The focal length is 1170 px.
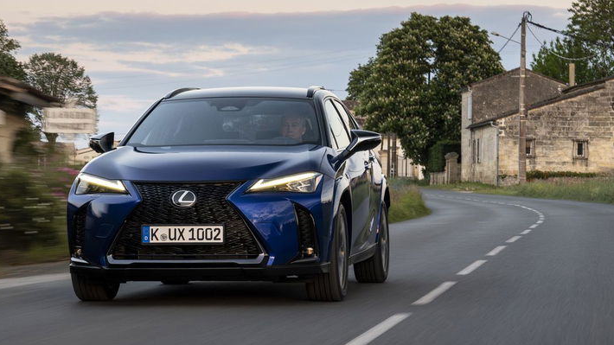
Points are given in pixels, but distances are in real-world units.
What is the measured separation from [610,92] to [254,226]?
6373 cm

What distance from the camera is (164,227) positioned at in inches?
341

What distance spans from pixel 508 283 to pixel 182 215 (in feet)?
13.6

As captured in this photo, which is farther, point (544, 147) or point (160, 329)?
point (544, 147)

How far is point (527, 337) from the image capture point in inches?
304

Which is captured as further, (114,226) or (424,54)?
(424,54)

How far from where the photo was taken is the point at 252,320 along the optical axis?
832 centimetres

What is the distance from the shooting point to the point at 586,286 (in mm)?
11364

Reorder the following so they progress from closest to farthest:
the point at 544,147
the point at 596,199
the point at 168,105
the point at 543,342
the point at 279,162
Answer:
the point at 543,342 < the point at 279,162 < the point at 168,105 < the point at 596,199 < the point at 544,147

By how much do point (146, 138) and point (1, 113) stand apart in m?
2.83

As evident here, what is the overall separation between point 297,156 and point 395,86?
6823 centimetres

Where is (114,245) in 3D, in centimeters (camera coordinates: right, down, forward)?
(-145, 55, 873)

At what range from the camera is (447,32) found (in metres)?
79.3

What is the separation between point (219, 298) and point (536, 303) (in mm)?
2652

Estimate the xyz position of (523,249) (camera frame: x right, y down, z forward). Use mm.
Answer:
(3083, 1098, 16769)

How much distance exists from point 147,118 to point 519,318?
12.5 feet

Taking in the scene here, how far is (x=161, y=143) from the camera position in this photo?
32.7 ft

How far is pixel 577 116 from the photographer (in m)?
69.2

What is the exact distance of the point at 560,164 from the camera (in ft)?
225

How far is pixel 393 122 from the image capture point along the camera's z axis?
77.8 meters

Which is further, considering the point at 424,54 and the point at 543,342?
the point at 424,54

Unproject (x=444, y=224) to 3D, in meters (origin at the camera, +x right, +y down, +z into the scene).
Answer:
(2.95, 1.11, 25.12)

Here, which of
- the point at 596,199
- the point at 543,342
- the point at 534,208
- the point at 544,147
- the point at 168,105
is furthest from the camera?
the point at 544,147
